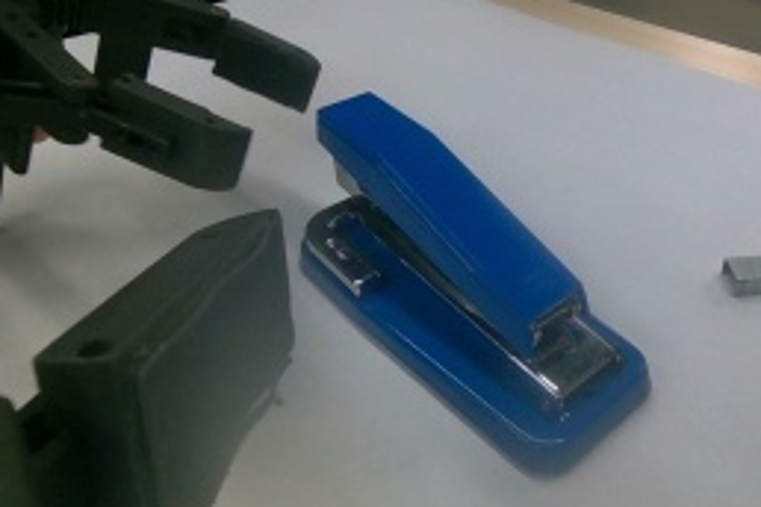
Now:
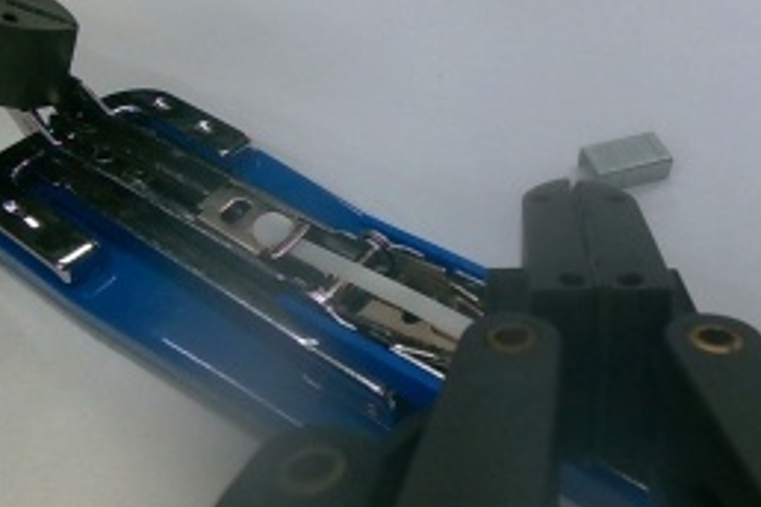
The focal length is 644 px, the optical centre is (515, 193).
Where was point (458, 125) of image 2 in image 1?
[628, 232]
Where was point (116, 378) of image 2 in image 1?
[377, 363]
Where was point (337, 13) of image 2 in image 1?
[543, 140]
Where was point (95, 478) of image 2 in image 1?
[362, 421]
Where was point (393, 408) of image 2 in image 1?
[561, 407]
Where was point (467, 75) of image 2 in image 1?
[639, 196]
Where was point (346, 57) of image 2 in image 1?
[547, 173]
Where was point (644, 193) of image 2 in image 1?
out of view
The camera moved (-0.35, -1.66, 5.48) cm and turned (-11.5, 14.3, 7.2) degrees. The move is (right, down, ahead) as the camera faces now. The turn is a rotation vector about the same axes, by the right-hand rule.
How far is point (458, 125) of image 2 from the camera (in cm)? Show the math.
In image 1: (628, 232)
Lens distortion: small
With the camera's turn undone = (628, 232) rotated by (11.5, -14.3, -7.2) degrees = (462, 98)
Parallax in y = 98 - 125 = -27 px
Pixels from centre = 98 - 193 = -95 px
Depth = (focal length * move down - pixels from centre * move ahead) / parallax = (644 * (-1.66) - (-95) * 5.48) / (-27) = (-1069.04 - (-520.6)) / (-27) = -548.44 / (-27) = 20.3 cm
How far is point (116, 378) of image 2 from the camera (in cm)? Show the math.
In image 1: (377, 363)
Lens distortion: small
With the camera's turn undone = (377, 363) rotated by (11.5, -14.3, -7.2) degrees = (220, 265)
Parallax in y = 265 - 378 = -113 px
Pixels from centre = 265 - 193 = 72 px
Depth = (focal length * move down - pixels from centre * move ahead) / parallax = (644 * (-1.66) - 72 * 5.48) / (-113) = (-1069.04 - 394.56) / (-113) = -1463.6 / (-113) = 13.0 cm
